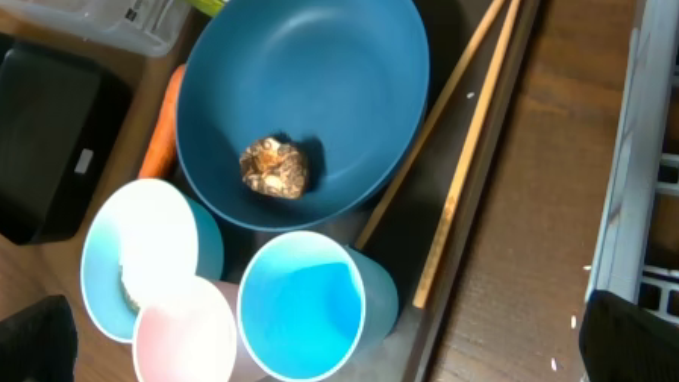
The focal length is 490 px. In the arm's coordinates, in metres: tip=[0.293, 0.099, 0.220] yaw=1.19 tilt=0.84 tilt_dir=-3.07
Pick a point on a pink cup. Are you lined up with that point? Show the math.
Pink cup: pixel (196, 367)
Going straight down, the gripper lands at: (502, 318)
Error right in the image ~ -0.171 m
Error up in the image ~ -0.031 m
Image right, in the arm's axes = (cos(yaw), sin(yaw)) = (cos(1.19), sin(1.19)) = (0.372, 0.928)
Image up, in the arm's axes = (-sin(yaw), cos(yaw)) = (-0.928, 0.372)
Move = error right * image right + error up * image up = -0.171 * (0.372, 0.928) + (-0.031) * (-0.928, 0.372) = (-0.035, -0.170) m
Goal = tip + move = (0.293, 0.099) + (-0.035, -0.170) = (0.258, -0.071) m
Distance to move = sqrt((-0.035)**2 + (-0.170)**2) = 0.174 m
Lined up (within 0.02 m)? 0.174 >= 0.02, so no
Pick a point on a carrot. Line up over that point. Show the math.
Carrot: pixel (159, 156)
Going straight down, the gripper lands at: (502, 318)
Error right in the image ~ -0.266 m
Error up in the image ~ 0.127 m
Image right, in the arm's axes = (cos(yaw), sin(yaw)) = (cos(1.19), sin(1.19)) = (0.372, 0.928)
Image up, in the arm's axes = (-sin(yaw), cos(yaw)) = (-0.928, 0.372)
Move = error right * image right + error up * image up = -0.266 * (0.372, 0.928) + 0.127 * (-0.928, 0.372) = (-0.217, -0.200) m
Goal = tip + move = (0.293, 0.099) + (-0.217, -0.200) = (0.076, -0.101) m
Distance to move = sqrt((-0.217)**2 + (-0.200)**2) = 0.295 m
Lined up before the move (within 0.02 m)? 0.295 >= 0.02, so no
